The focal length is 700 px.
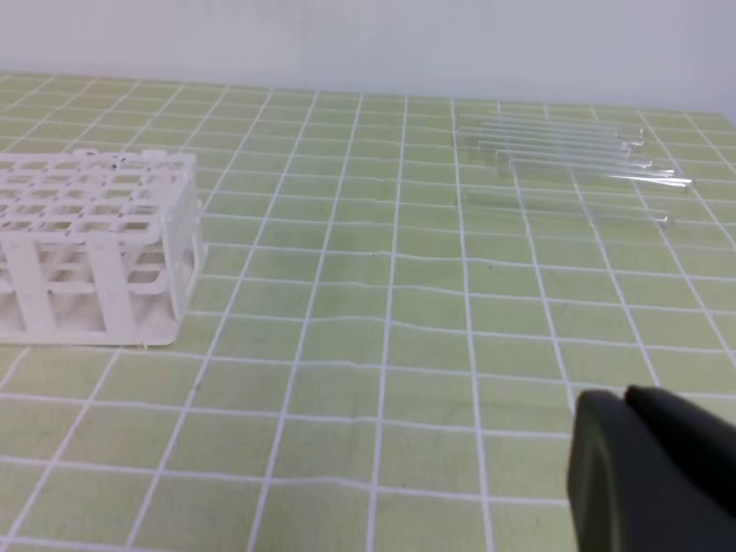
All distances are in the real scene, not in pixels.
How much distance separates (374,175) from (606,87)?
0.319 metres

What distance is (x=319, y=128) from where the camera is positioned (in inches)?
26.16

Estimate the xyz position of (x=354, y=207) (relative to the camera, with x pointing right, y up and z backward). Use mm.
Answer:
(-1, 67, -527)

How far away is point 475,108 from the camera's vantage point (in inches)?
28.60

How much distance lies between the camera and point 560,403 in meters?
0.351

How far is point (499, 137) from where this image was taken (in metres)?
0.661

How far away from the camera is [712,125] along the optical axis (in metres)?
0.704

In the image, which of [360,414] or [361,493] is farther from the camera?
[360,414]

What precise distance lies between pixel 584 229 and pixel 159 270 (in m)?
0.305

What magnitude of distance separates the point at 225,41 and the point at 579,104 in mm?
379

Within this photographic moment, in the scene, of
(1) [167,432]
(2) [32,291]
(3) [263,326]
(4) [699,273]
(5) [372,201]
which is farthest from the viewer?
(5) [372,201]

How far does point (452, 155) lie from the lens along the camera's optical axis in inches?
24.43

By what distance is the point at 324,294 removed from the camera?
0.425 meters

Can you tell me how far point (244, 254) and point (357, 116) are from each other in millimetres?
289

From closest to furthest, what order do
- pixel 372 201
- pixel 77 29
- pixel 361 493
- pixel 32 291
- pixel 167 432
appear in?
pixel 361 493 < pixel 167 432 < pixel 32 291 < pixel 372 201 < pixel 77 29

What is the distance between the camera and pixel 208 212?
513 mm

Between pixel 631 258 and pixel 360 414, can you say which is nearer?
pixel 360 414

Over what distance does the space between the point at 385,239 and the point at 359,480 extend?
0.717 ft

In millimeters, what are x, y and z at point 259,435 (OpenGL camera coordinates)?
(-45, -65, -324)

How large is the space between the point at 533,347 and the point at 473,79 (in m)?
0.442

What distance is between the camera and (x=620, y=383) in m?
0.367

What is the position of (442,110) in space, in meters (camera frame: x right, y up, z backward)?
(0.089, 0.190, -0.719)
